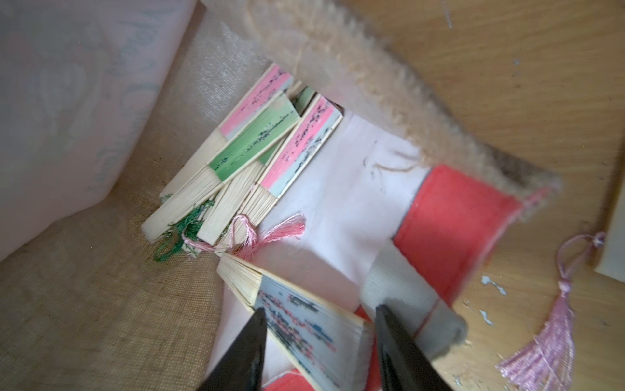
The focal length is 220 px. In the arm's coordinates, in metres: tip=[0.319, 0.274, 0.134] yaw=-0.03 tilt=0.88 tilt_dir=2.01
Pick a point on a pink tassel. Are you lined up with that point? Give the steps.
Pink tassel: pixel (539, 368)
Spot straight below the gripper: (380, 291)
Error right in the picture ≈ 0.100 m
Error up in the picture ≈ -0.039 m
Picture right, in the arm's axes = (cos(yaw), sin(yaw)) = (cos(-0.03), sin(-0.03)) = (1.000, -0.030)
Picture up, in the arm's axes = (-sin(yaw), cos(yaw)) = (0.030, 1.000)
Move = error right × picture right + error up × picture up = 0.100 × (1.000, -0.030) + (-0.039) × (0.030, 1.000) = (0.099, -0.042) m
Goal = tip + move = (0.319, 0.274) + (0.099, -0.042) = (0.418, 0.232) m
Length of the move = √(0.099² + (-0.042)²) = 0.108 m
Lined up (within 0.02 m)? 0.108 ≥ 0.02, so no
